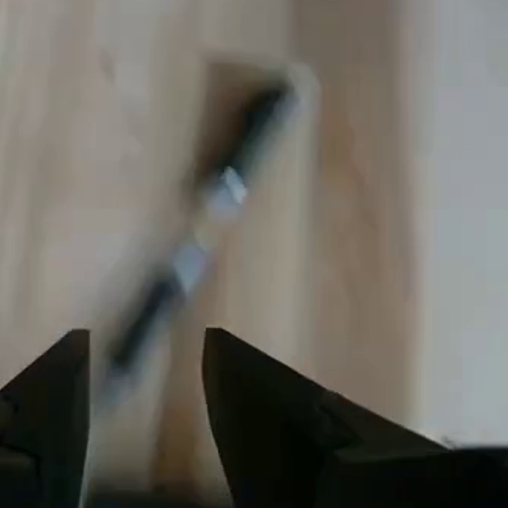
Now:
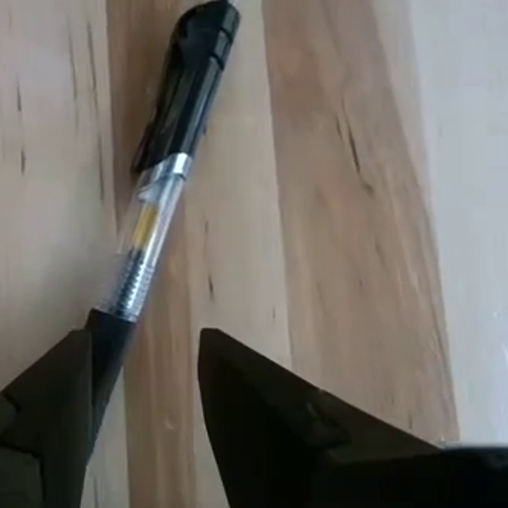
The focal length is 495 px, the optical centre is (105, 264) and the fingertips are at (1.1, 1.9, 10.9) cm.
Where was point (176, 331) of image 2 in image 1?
[217, 311]
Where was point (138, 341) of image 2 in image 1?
[188, 312]
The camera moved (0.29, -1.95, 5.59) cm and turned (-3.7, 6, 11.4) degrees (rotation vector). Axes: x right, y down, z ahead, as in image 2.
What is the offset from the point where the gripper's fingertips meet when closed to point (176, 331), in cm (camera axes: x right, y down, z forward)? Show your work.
In image 1: (217, 311)
Lens distortion: small
With the camera's turn undone = (217, 311) rotated by (3.7, -6, -11.4) degrees = (167, 261)
Shift in y = 261 - 331 = -70 px
Pixels from centre = 261 - 264 = -3 px
Depth = (focal length · move down - pixels from centre · move ahead) / shift = (495 · (-1.95) - (-3) · 5.59) / (-70) = (-965.25 - (-16.77)) / (-70) = -948.48 / (-70) = 13.5 cm
Right of the camera = (x - centre x) · depth / focal length = (176 - 105) · 13.5 / 495 = 1.9 cm
Down from the camera = (y - centre y) · depth / focal length = (331 - 264) · 13.5 / 495 = 1.8 cm
From the fingertips = (right, down, depth) - fingertips = (1.9, 1.8, 13.5) - (1.1, 1.9, 10.9) = (0.8, -0.1, 2.6) cm
Between the fingers? no
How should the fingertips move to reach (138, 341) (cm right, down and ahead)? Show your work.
In image 1: (188, 312)
Lens distortion: small
With the camera's turn undone = (188, 312) rotated by (3.7, -6, -11.4) degrees = (140, 268)
Shift in y = 268 - 341 = -73 px
Pixels from centre = 268 - 264 = 4 px
Depth = (focal length · move down - pixels from centre · move ahead) / shift = (495 · (-1.95) - 4 · 5.59) / (-73) = (-965.25 - 22.36) / (-73) = -987.61 / (-73) = 13.5 cm
Right of the camera = (x - centre x) · depth / focal length = (138 - 105) · 13.5 / 495 = 0.9 cm
Down from the camera = (y - centre y) · depth / focal length = (341 - 264) · 13.5 / 495 = 2.1 cm
From the fingertips = (right, down, depth) - fingertips = (0.9, 2.1, 13.5) - (1.1, 1.9, 10.9) = (-0.2, 0.2, 2.6) cm
Between the fingers? no
